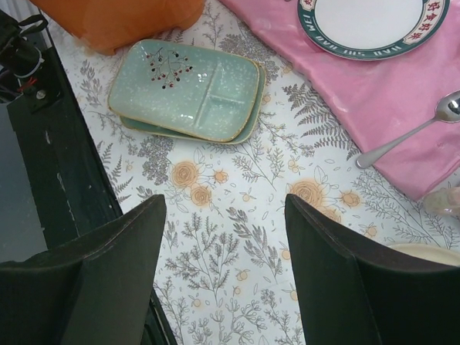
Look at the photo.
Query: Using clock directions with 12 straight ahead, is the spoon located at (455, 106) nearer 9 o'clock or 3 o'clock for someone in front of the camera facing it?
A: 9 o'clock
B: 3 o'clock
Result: A
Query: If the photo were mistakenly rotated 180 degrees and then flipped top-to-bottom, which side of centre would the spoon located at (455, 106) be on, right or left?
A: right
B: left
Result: B
